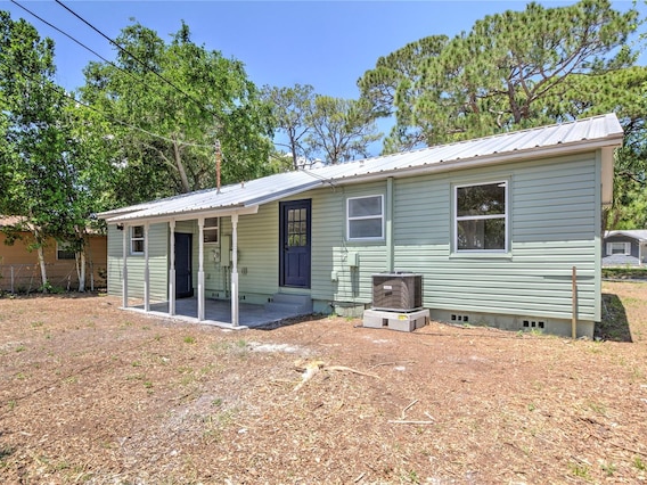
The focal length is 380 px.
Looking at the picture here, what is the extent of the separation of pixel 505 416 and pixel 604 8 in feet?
52.3

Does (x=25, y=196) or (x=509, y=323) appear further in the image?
(x=25, y=196)

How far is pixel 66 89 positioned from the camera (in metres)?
14.7

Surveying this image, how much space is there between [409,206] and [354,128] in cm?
1787

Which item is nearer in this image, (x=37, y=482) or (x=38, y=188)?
(x=37, y=482)

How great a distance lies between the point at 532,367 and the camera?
15.3 feet

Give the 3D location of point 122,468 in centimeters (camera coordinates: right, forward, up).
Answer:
(-140, 259, -158)

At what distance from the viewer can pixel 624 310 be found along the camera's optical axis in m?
9.11

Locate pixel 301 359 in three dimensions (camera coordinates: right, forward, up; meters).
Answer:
(-0.31, 5.12, -1.58)

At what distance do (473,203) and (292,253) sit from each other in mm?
4350

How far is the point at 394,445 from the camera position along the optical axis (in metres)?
2.87

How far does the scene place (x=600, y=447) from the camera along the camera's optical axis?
2.85 metres

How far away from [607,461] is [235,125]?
18791mm

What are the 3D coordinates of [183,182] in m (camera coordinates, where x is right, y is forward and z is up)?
(-6.99, 18.68, 2.99)

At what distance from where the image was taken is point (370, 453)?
2774 millimetres

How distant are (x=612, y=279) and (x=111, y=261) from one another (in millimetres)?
21724

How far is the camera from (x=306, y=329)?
7131 mm

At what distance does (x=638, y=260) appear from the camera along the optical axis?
120 feet

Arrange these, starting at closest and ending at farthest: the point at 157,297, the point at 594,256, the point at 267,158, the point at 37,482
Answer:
1. the point at 37,482
2. the point at 594,256
3. the point at 157,297
4. the point at 267,158

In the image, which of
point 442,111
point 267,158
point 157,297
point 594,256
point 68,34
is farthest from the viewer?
point 267,158

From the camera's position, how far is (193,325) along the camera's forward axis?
301 inches

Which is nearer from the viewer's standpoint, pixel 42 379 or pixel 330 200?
pixel 42 379

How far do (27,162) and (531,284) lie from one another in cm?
1535
